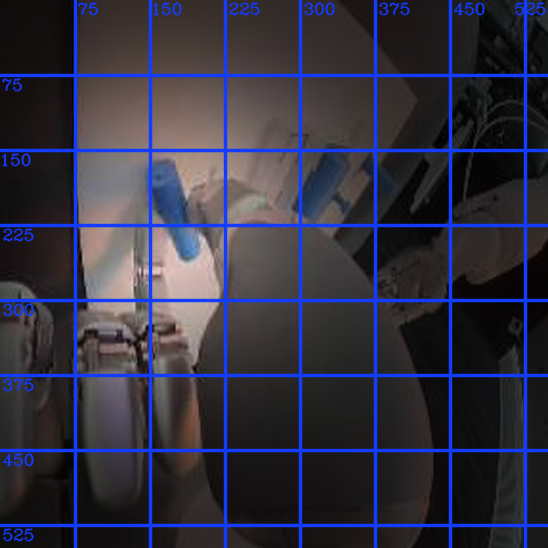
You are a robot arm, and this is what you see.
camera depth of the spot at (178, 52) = 78 mm
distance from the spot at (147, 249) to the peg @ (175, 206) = 27 mm
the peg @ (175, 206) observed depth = 110 mm
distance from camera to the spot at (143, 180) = 103 mm
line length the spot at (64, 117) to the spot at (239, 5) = 75 mm
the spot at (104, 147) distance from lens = 78 mm
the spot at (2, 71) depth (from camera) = 36 mm
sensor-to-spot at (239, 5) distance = 82 mm
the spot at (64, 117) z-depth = 60 mm
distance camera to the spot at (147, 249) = 121 mm
